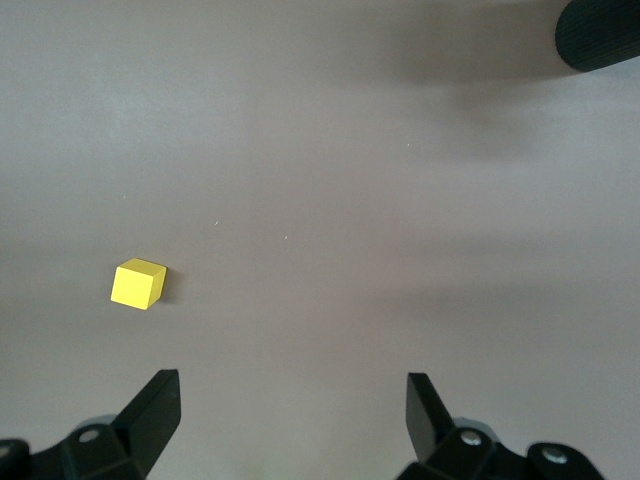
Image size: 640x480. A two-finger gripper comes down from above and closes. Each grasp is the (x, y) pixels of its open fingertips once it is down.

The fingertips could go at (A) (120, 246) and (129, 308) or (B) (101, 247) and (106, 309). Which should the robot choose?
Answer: A

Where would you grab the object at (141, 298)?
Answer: [[138, 309], [155, 254]]

